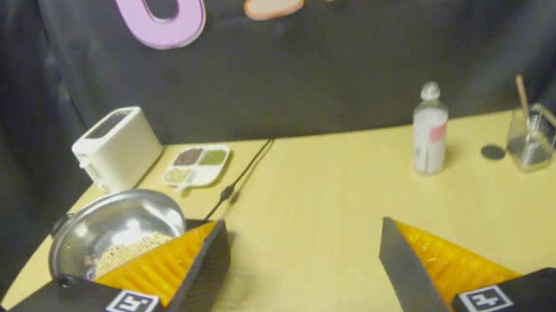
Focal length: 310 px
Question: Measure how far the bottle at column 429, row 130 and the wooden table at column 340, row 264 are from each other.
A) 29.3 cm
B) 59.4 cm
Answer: A

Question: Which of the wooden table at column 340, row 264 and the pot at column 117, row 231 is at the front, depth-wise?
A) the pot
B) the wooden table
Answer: B

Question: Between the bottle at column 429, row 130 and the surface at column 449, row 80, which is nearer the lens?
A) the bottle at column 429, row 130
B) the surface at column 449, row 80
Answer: A

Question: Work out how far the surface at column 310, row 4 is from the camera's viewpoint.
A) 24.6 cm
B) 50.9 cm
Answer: B

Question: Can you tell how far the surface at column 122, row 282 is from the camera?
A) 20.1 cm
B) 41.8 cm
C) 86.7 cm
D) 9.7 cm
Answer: D

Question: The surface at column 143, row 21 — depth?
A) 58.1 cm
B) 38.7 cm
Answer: A

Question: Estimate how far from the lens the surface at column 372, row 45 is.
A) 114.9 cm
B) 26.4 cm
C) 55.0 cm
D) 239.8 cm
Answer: C

